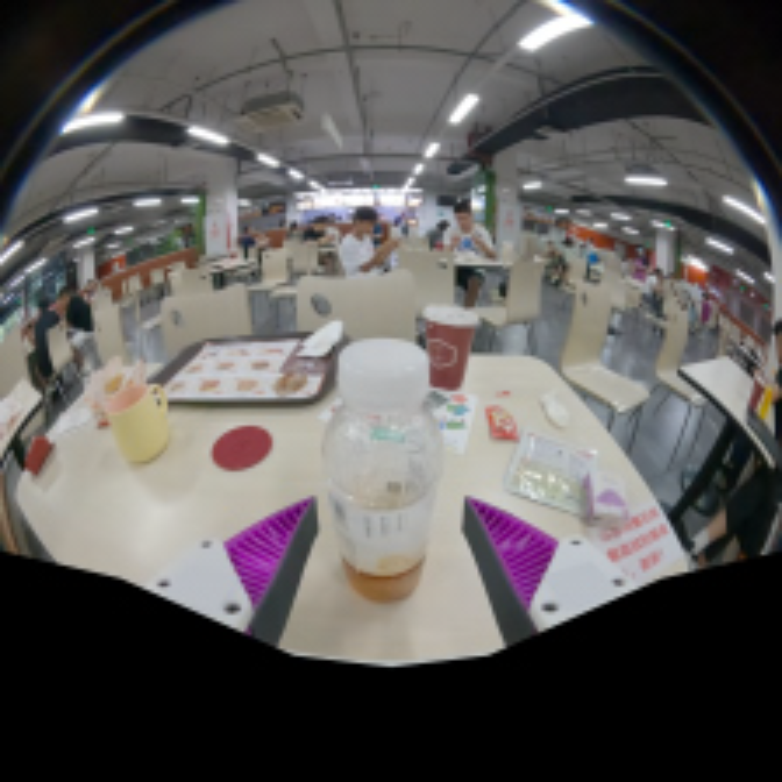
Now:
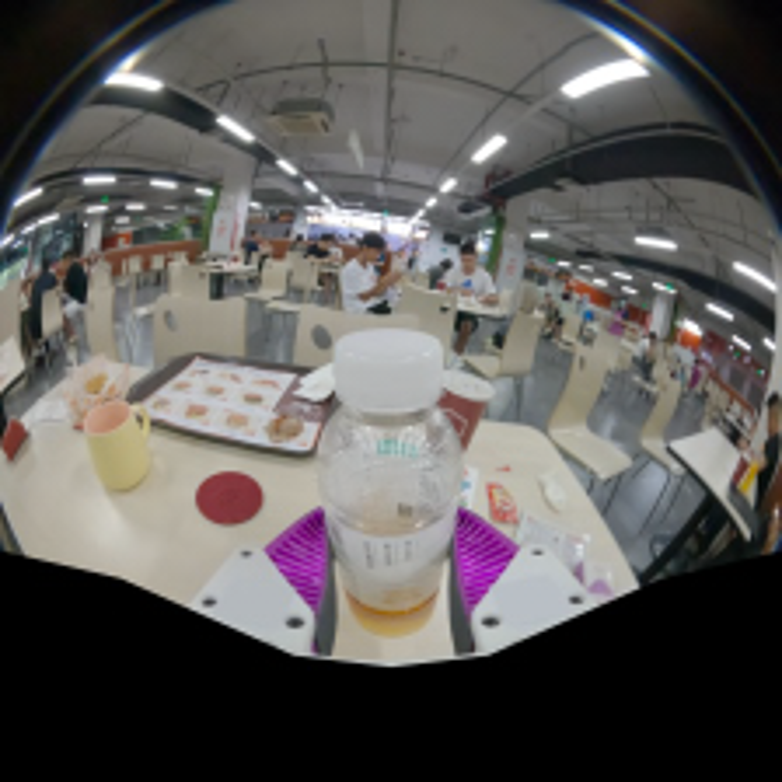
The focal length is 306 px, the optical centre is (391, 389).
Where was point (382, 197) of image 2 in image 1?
[368, 172]
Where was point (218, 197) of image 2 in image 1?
[205, 202]
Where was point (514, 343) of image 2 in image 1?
[518, 290]
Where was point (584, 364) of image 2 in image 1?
[587, 300]
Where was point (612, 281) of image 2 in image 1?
[612, 222]
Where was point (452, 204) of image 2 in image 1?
[439, 167]
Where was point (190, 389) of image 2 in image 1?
[202, 369]
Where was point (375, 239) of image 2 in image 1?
[367, 212]
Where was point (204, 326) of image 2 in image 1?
[210, 316]
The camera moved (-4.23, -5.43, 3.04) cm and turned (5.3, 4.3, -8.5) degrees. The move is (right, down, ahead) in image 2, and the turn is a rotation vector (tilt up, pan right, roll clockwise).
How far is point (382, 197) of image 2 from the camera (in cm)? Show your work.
In image 1: (368, 172)
Lens distortion: too large to triangulate
Depth ~ 681.3 cm
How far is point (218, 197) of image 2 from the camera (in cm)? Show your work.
In image 1: (205, 202)
Lens distortion: too large to triangulate
Depth ~ 525.0 cm
